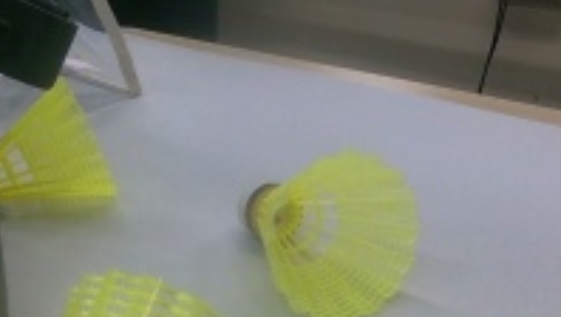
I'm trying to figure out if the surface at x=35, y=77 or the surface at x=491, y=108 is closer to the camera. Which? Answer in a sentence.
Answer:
It looks like the surface at x=35, y=77 is nearer.
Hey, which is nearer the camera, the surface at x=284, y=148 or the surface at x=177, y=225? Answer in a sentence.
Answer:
Pretty sure it's the surface at x=177, y=225.
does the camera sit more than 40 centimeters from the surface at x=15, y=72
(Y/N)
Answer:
N
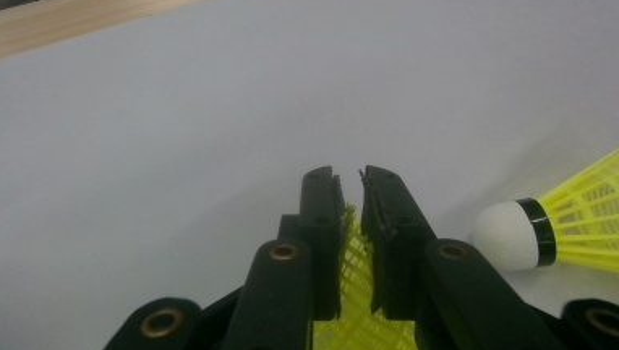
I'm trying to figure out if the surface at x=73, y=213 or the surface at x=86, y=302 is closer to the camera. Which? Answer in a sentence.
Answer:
It looks like the surface at x=86, y=302 is nearer.
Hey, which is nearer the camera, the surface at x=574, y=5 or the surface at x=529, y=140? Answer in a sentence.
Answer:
Pretty sure it's the surface at x=529, y=140.
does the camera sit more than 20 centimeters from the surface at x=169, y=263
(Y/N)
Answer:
N
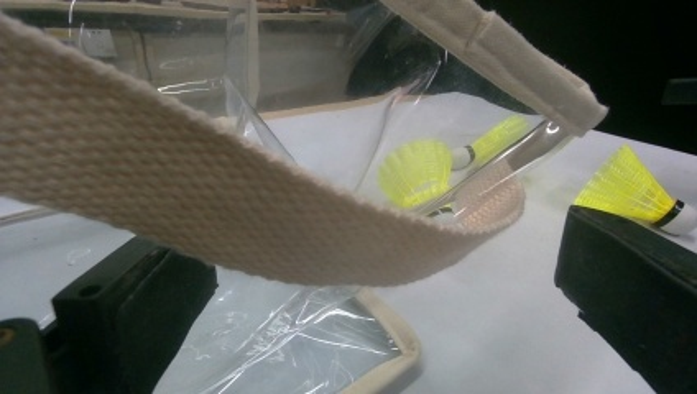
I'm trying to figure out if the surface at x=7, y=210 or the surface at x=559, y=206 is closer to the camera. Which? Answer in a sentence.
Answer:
It looks like the surface at x=7, y=210 is nearer.
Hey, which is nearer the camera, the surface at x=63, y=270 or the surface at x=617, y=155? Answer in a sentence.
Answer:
Pretty sure it's the surface at x=63, y=270.
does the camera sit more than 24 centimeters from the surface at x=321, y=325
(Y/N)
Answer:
N
